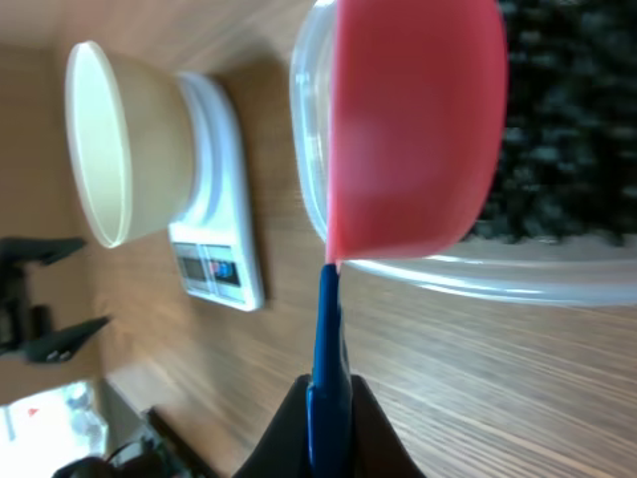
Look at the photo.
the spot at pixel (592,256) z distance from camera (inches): 4.8
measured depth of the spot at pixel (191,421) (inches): 24.6
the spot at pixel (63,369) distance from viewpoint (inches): 40.9
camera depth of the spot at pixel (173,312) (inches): 23.6
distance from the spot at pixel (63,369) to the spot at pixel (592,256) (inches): 46.8
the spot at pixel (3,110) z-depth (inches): 37.8
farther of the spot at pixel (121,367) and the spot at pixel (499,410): spot at pixel (121,367)
